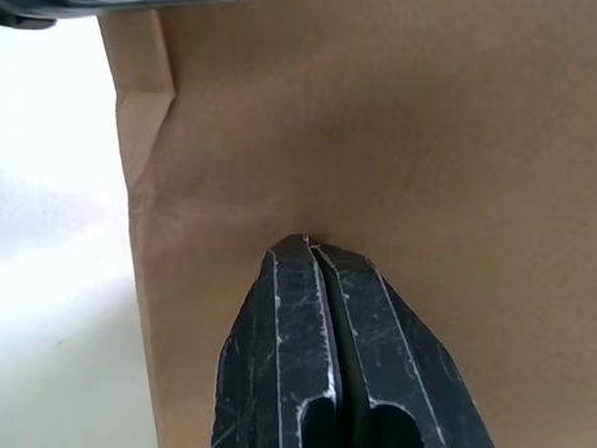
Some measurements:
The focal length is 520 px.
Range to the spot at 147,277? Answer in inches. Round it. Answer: 4 inches.
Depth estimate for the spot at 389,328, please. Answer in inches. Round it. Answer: 3 inches.
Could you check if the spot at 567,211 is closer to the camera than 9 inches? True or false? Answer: True.
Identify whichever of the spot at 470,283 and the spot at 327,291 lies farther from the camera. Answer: The spot at 470,283.
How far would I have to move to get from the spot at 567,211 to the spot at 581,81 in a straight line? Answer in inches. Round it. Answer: 1 inch.
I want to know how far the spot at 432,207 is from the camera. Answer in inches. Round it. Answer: 4 inches.
